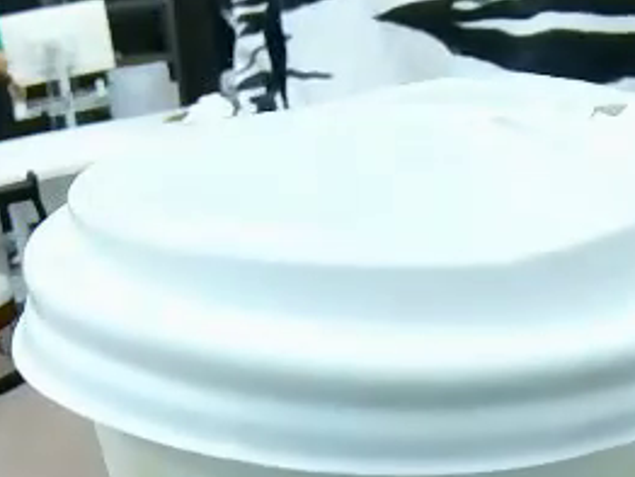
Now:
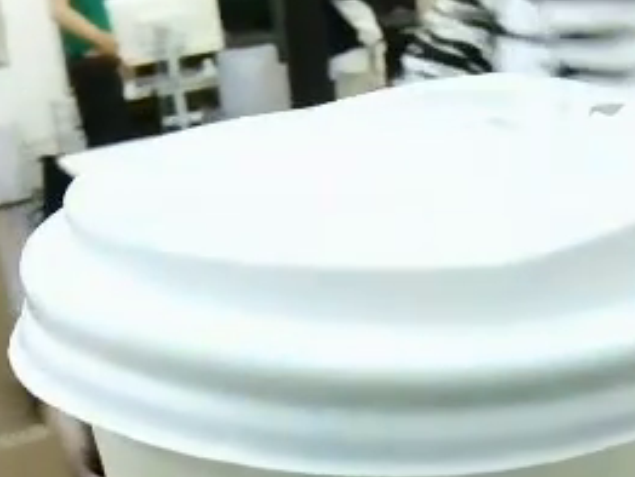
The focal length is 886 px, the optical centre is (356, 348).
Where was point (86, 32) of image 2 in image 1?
out of view
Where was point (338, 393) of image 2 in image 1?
moved
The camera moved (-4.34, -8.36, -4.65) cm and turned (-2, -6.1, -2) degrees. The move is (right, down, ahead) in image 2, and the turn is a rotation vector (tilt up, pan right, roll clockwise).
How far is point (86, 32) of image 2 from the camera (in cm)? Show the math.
Same point in image 1: out of view, so can't triangulate
Depth ≈ 393.9 cm
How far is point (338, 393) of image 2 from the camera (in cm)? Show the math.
Same point in image 1: it moved, so can't triangulate
Depth ≈ 6.4 cm
